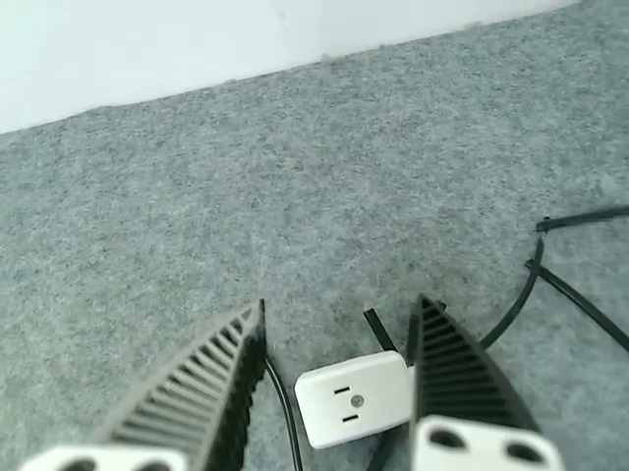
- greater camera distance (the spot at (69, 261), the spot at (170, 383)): spot at (69, 261)
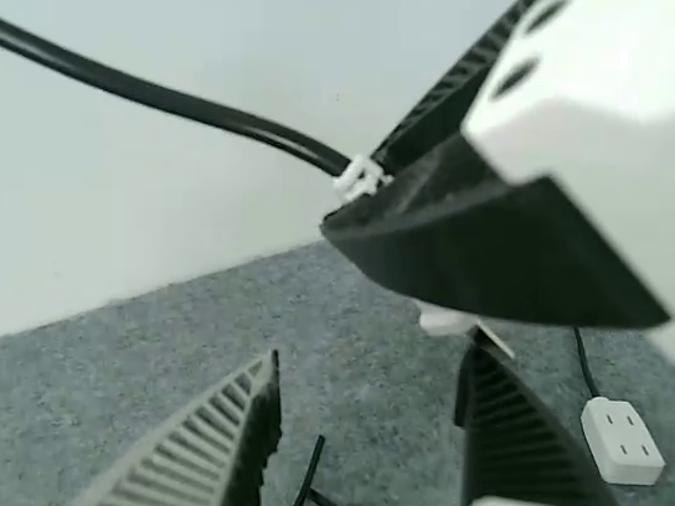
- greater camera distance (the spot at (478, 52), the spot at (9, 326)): spot at (9, 326)
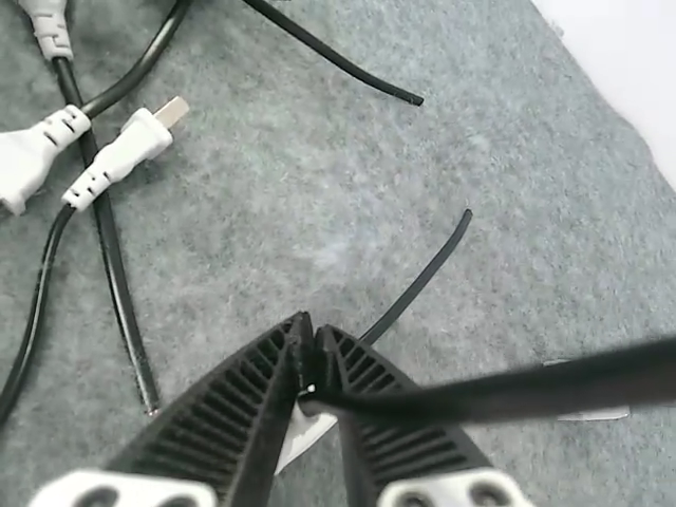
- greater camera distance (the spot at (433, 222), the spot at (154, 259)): spot at (433, 222)
